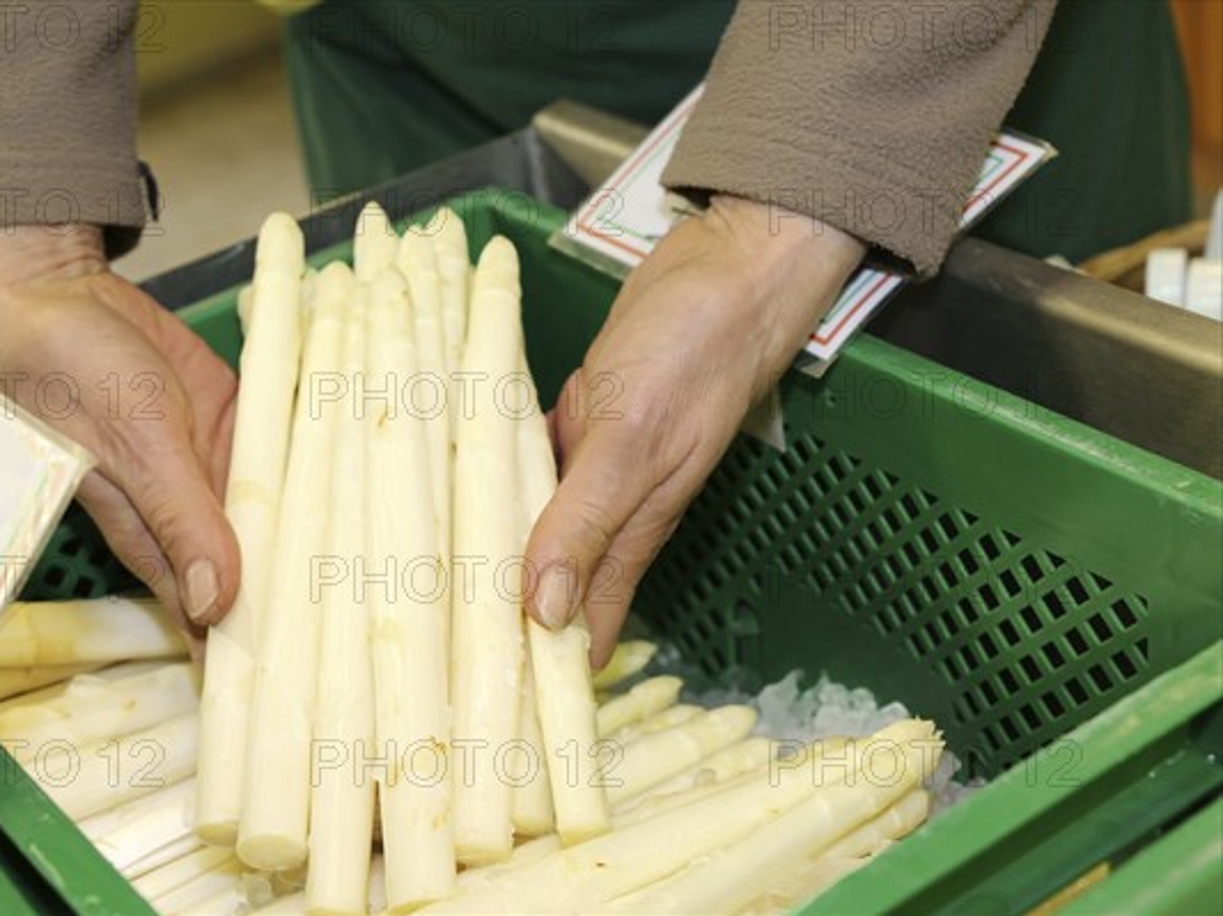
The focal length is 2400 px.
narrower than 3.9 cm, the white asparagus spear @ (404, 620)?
Yes.
